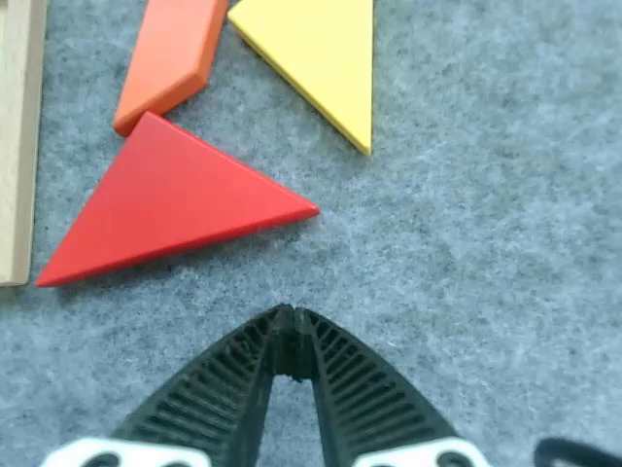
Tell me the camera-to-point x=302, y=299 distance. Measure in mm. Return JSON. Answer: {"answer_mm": 138}
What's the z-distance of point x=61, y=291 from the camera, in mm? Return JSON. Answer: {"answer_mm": 148}
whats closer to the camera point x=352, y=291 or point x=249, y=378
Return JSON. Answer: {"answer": "point x=249, y=378"}
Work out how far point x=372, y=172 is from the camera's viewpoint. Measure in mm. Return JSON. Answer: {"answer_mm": 142}
